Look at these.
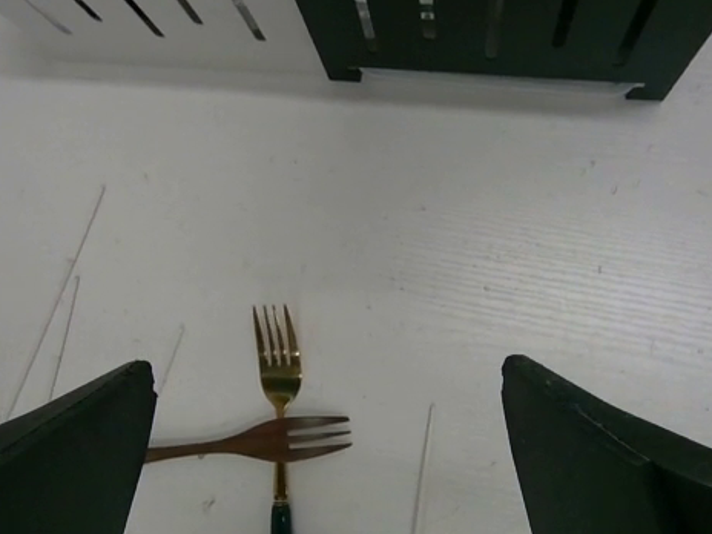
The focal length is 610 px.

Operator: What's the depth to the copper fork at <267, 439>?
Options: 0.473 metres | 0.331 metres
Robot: 0.331 metres
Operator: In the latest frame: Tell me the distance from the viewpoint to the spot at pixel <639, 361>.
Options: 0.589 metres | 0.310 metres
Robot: 0.310 metres
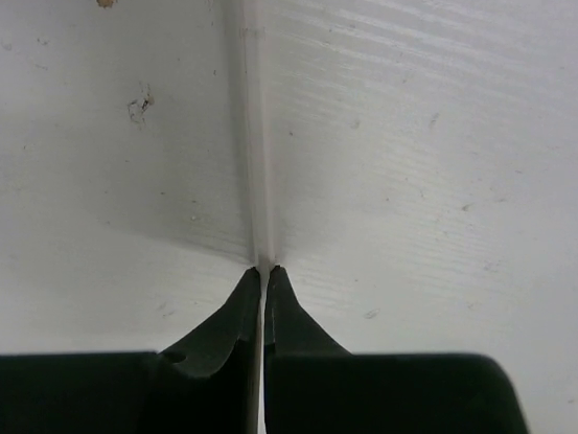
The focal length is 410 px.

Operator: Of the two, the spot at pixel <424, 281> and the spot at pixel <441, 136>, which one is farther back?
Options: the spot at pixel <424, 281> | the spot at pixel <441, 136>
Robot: the spot at pixel <424, 281>
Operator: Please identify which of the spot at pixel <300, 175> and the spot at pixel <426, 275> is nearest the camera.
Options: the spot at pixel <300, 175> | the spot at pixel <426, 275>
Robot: the spot at pixel <300, 175>
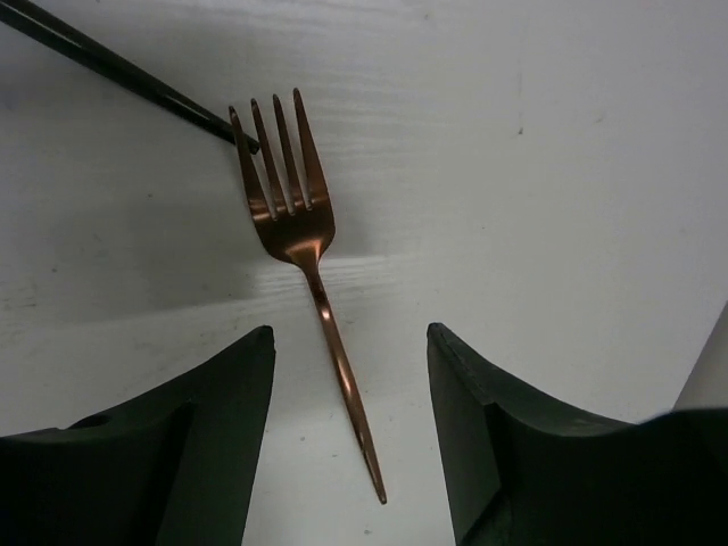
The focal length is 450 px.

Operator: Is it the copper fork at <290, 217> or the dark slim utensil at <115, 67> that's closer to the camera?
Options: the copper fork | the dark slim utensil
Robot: the dark slim utensil
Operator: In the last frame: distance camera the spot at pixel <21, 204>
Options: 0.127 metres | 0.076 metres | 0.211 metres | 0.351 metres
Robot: 0.127 metres
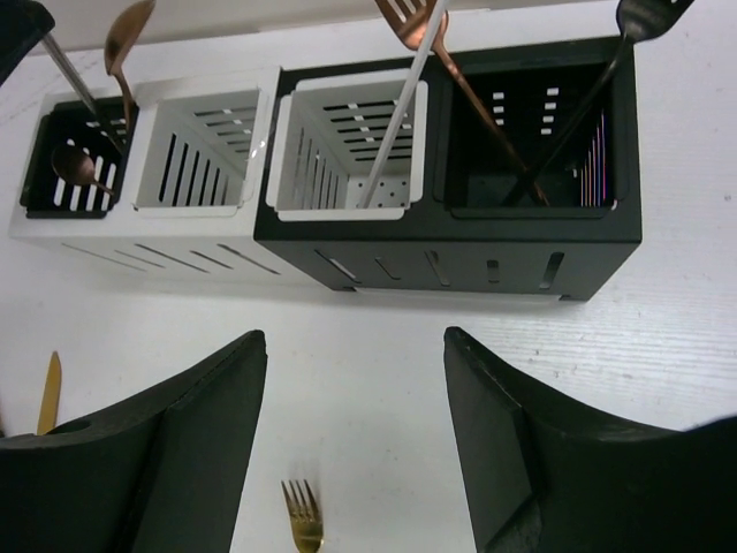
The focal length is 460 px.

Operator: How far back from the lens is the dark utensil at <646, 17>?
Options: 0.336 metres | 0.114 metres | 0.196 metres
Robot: 0.196 metres
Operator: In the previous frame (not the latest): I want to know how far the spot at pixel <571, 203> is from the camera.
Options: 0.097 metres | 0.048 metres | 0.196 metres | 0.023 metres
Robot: 0.196 metres
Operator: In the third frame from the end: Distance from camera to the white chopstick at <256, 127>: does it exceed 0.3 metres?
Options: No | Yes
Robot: No
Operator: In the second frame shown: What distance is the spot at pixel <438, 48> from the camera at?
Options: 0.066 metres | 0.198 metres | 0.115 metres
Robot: 0.115 metres
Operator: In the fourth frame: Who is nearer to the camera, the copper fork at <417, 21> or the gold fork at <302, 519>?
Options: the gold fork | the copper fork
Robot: the copper fork
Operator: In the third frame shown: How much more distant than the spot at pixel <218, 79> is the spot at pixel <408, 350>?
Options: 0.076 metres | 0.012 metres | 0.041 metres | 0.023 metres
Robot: 0.076 metres
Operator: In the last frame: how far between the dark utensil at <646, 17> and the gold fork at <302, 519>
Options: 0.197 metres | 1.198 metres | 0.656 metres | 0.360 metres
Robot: 0.360 metres
